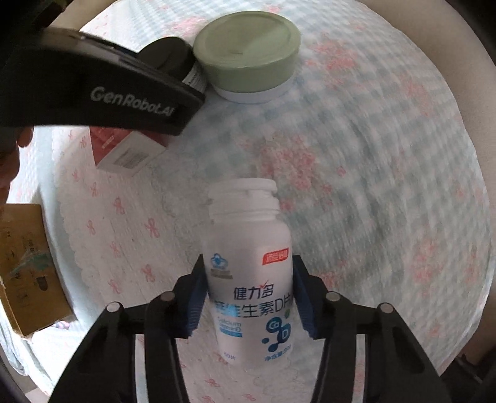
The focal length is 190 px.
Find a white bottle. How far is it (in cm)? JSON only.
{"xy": [247, 244], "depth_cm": 8.4}
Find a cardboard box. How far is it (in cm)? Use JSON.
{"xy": [119, 150], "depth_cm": 9.4}
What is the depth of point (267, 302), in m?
0.09
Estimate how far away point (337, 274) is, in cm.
10.8
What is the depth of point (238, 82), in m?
0.09
